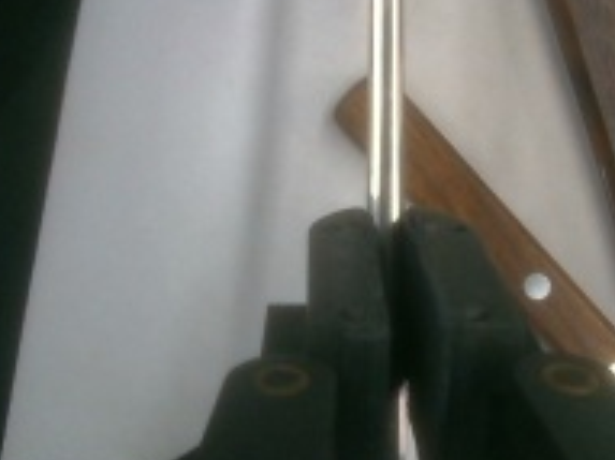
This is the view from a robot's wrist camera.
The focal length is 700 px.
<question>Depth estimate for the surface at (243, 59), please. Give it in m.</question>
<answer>0.170 m</answer>
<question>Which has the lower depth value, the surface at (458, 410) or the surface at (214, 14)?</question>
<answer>the surface at (458, 410)</answer>
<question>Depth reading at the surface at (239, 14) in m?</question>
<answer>0.171 m</answer>
